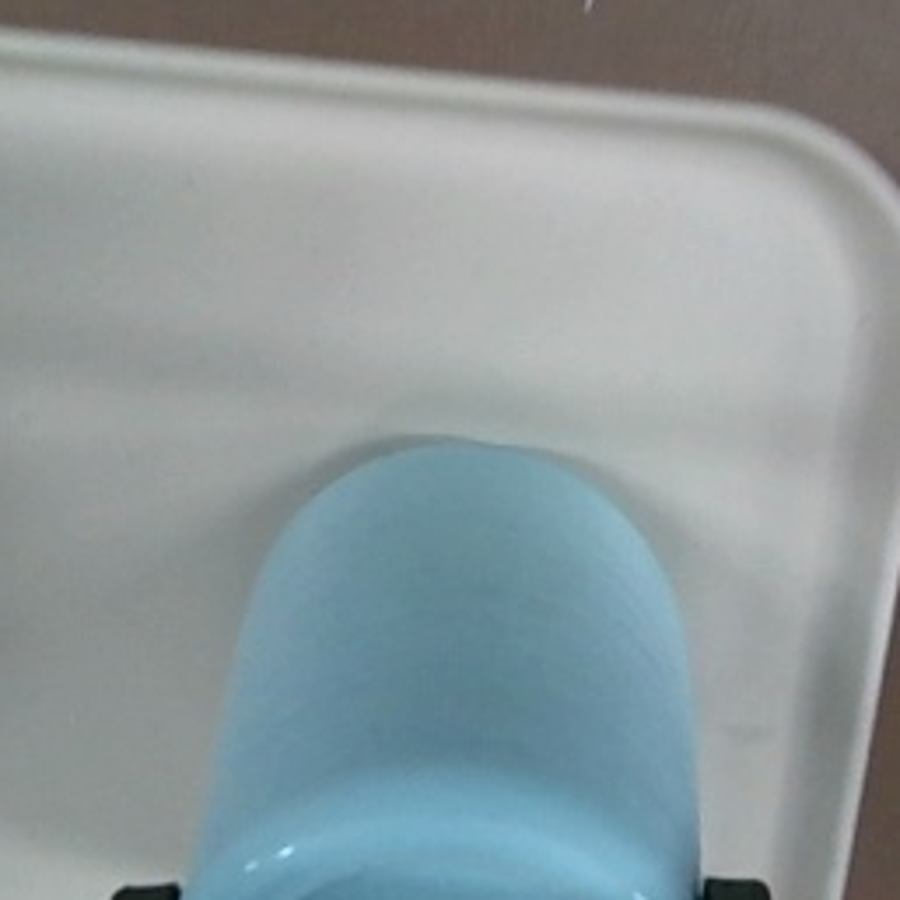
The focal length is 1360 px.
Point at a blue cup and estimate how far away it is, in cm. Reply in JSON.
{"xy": [439, 870], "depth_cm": 13.0}
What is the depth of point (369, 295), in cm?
20.9
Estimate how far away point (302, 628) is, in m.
0.171
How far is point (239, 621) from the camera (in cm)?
22.1
